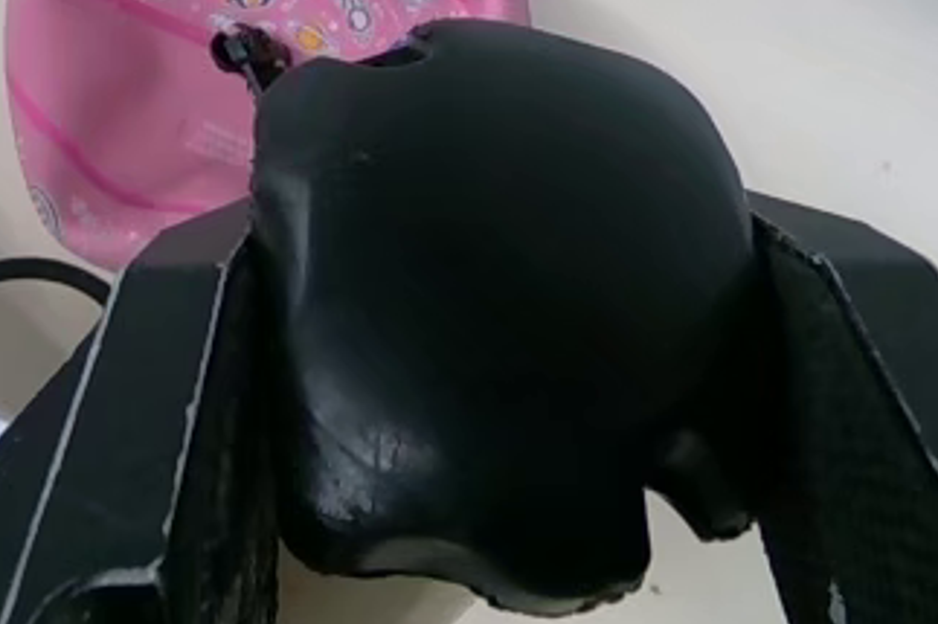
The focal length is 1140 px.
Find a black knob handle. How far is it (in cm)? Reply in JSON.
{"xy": [489, 280], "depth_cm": 7.5}
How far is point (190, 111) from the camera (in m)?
0.368
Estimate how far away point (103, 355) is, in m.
0.068
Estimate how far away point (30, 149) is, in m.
0.349
